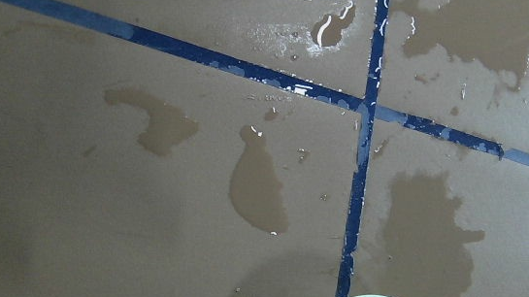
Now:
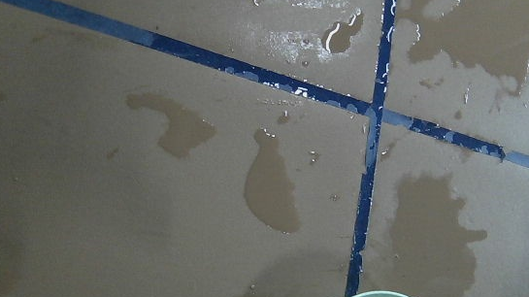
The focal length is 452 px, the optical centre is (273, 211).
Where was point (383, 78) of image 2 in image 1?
[376, 72]
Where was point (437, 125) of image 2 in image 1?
[432, 122]
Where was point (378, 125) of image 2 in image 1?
[370, 122]
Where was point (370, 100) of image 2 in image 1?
[362, 96]
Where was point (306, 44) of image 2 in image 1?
[295, 37]
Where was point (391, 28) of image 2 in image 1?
[384, 21]
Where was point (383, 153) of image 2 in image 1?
[376, 151]
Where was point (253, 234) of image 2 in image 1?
[239, 235]
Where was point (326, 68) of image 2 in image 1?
[316, 62]
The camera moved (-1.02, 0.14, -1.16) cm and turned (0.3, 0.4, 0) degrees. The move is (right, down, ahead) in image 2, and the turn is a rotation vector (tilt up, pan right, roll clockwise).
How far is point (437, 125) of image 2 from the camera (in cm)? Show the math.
In image 1: (432, 122)
Lens distortion: small
Without the rotation = (432, 122) rotated by (-0.3, -0.4, 0) degrees = (428, 125)
Disparity in x = 428 - 437 = -9 px, too small to triangulate
Depth: about 34.4 cm
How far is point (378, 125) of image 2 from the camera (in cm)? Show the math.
In image 1: (370, 122)
Lens distortion: small
Without the rotation = (370, 122) rotated by (-0.3, -0.4, 0) degrees = (367, 125)
Disparity in x = 367 - 378 = -11 px
Pixels from centre = 367 - 273 = 94 px
Depth = (focal length * move right - pixels from centre * move ahead) / disparity = (452 * (-1.02) - 94 * (-1.16)) / (-11) = (-461.04 - (-109.04)) / (-11) = -352 / (-11) = 32.0 cm
